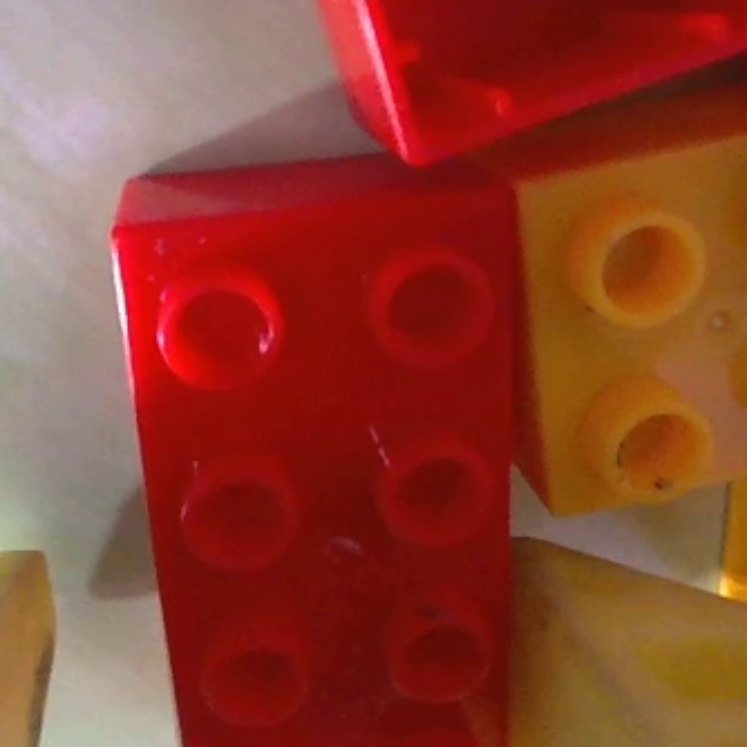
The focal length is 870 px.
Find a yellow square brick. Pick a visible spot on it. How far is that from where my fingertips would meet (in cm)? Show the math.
Where the fingertips would meet: at (266, 586), depth ≈ 9.3 cm
Yellow square brick: at (714, 231), depth ≈ 7.0 cm
Ahead = object depth - fingertip depth = 7.0 - 9.3 = -2.3 cm
Right of the fingertips ≈ 3.6 cm
Down from the fingertips ≈ -3.8 cm
Straight-line distance = √(ahead² + right² + down²) = √((-2.3)² + 3.6² + (-3.8)²) = 5.7 cm
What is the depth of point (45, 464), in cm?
9.2
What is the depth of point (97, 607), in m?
0.097
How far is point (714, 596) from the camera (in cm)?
7.4
